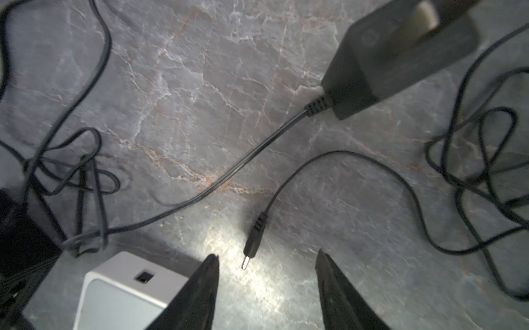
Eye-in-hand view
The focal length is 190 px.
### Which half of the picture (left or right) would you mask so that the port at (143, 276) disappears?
Left.

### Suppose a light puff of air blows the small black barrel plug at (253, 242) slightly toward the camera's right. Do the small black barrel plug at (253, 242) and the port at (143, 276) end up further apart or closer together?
Further apart.

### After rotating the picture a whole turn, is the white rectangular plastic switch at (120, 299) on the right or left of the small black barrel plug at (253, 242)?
Left.

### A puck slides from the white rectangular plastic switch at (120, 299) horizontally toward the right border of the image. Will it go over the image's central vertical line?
Yes.

